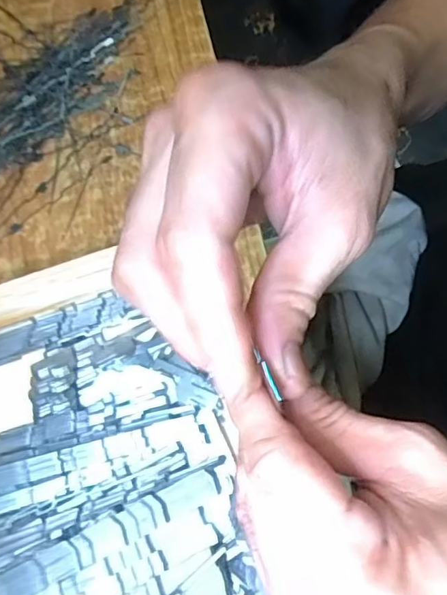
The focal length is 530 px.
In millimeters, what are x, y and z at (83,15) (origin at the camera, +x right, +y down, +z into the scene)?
(-103, -219, 421)

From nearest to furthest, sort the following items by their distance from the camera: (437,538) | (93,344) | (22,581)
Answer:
(437,538) → (22,581) → (93,344)

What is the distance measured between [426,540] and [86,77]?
0.375 meters

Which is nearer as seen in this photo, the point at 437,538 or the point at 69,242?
the point at 437,538

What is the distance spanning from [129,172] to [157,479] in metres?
0.200

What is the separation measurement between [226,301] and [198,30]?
1.092 feet

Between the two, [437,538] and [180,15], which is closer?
[437,538]

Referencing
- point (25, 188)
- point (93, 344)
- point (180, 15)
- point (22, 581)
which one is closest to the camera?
point (22, 581)

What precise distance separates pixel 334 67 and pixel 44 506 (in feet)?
0.809

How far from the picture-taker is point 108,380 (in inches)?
12.18

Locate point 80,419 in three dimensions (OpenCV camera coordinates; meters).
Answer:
(-0.073, 0.064, 0.302)

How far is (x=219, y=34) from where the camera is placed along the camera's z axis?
55.20 inches

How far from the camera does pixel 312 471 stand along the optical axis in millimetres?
150

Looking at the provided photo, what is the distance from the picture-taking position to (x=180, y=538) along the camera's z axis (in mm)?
271

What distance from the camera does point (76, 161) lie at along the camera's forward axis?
1.237 ft

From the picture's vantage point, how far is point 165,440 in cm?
28.8

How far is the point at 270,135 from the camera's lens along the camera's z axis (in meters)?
0.152

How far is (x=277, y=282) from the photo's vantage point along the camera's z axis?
166 mm

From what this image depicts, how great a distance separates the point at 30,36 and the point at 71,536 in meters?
0.349

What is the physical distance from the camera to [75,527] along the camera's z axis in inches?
11.01

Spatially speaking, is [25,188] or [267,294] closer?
[267,294]

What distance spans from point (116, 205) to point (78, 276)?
65mm

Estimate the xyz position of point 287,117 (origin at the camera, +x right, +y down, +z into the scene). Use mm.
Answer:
(20, -54, 154)
